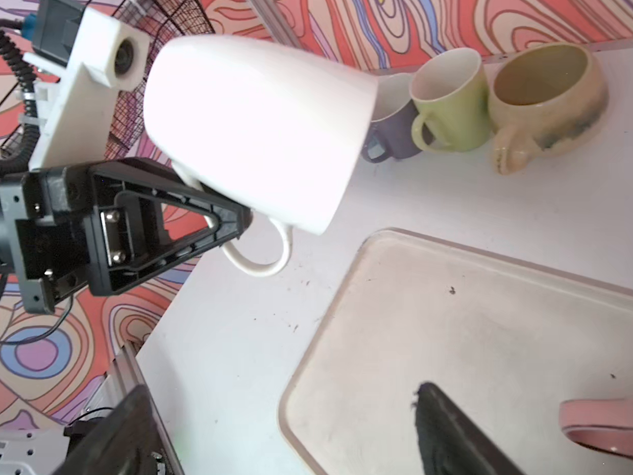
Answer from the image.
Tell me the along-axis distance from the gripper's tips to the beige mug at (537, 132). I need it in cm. The remaining forward travel before the fingers are even with the beige mug at (537, 132) is 27.4 cm.
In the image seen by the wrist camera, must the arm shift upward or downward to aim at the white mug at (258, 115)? To point right at the white mug at (258, 115), the image-frame shift for the gripper is up.
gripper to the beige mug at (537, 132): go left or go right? To reach the beige mug at (537, 132), the hand has to go right.
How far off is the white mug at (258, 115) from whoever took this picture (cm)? Looking through the camera, the white mug at (258, 115) is about 15.1 cm away.
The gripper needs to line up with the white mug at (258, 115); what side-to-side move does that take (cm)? The off-center distance of the white mug at (258, 115) from the gripper centerline is 0.7 cm left.
